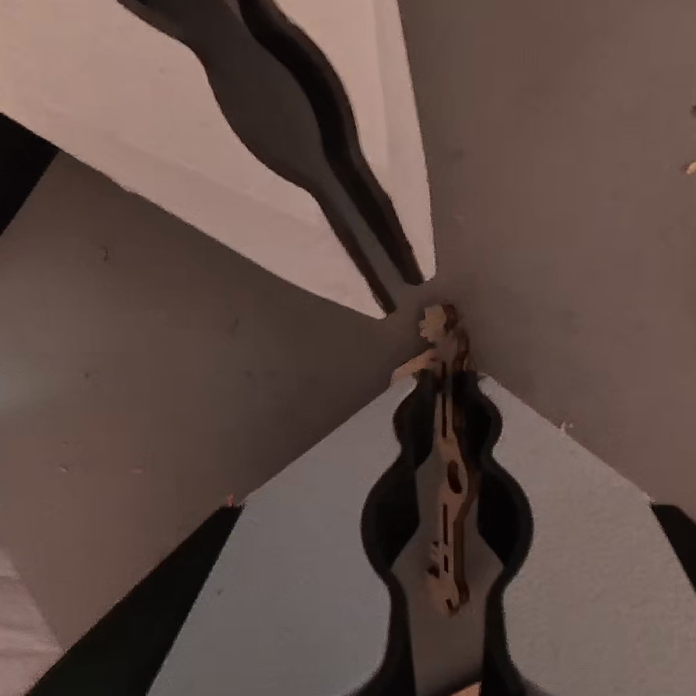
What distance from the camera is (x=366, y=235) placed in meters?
0.17

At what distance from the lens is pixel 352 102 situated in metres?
0.11

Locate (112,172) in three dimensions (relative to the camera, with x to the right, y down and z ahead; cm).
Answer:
(-3.2, -2.4, 10.6)

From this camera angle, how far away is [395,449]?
107mm

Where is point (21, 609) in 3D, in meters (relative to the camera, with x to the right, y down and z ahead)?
(-0.145, 0.123, 0.320)

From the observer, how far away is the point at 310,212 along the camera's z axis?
110 millimetres

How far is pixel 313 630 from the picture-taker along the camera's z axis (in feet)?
0.24

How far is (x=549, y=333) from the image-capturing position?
0.14 metres

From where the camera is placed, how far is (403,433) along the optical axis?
114 mm

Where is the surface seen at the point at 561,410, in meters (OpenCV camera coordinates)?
(0.050, 0.015, 0.145)

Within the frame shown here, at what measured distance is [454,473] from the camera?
0.15m

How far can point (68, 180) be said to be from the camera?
0.748 ft
